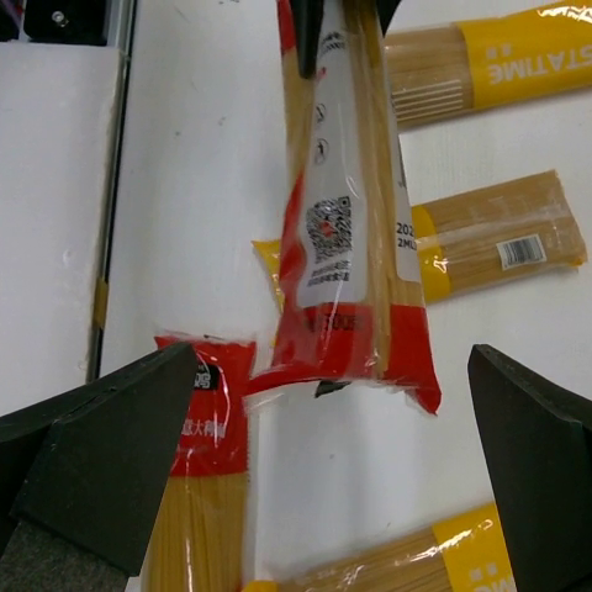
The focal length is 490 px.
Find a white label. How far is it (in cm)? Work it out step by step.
Location: (519, 252)
Edge pixels: (501, 257), (543, 247)
Apparent size = √((543 − 501)² + (257 − 247)²) = 43 px
Physical size ≈ 3.7 cm
Depth = focal length × physical size ÷ apparent size = 490 × 3.7 ÷ 43 = 42.2 cm
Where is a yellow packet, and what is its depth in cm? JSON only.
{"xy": [465, 67], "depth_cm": 41.7}
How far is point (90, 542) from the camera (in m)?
0.09
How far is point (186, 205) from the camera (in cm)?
42.2
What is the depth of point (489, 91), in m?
0.42
